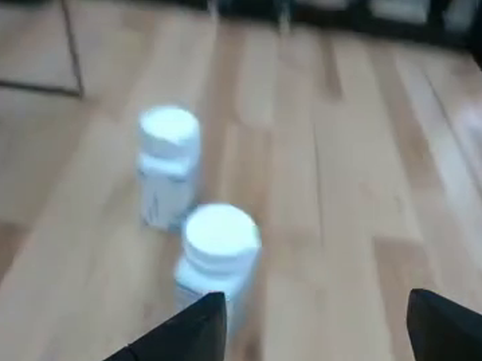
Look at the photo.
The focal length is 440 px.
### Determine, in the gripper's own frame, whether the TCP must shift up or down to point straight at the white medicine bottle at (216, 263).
down

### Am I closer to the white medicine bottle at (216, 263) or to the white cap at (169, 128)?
the white medicine bottle

